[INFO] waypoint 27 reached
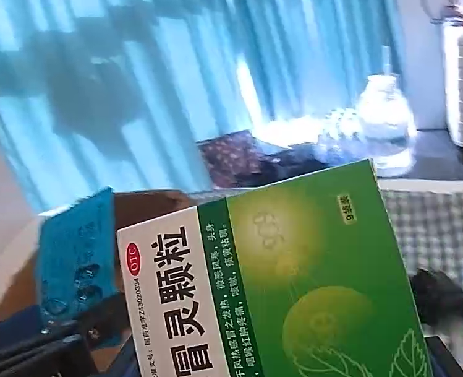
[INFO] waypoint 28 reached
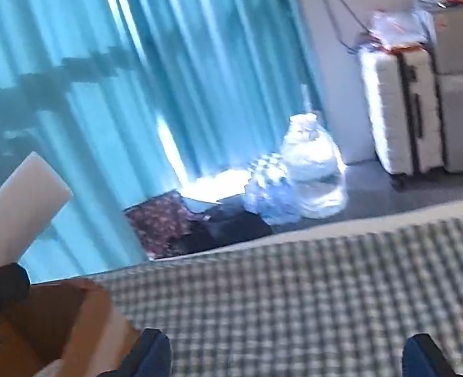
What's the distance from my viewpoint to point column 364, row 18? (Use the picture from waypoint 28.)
about 5.7 ft

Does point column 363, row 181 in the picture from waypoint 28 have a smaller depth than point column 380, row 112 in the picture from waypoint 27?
no

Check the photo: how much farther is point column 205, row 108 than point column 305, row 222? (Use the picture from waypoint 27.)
about 6.0 ft

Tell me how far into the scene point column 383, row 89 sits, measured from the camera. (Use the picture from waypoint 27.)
about 4.9 ft

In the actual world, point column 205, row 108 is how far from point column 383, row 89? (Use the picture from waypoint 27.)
about 2.9 ft

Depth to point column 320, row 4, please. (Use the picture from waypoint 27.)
about 6.2 ft

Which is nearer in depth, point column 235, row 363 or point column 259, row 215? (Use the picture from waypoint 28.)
point column 235, row 363

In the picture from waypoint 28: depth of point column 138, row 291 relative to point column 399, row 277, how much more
about 0.4 ft

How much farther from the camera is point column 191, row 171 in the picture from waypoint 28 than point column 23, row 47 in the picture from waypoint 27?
4.6 ft

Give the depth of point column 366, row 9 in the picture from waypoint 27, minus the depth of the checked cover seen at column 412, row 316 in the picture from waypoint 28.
4.7 ft

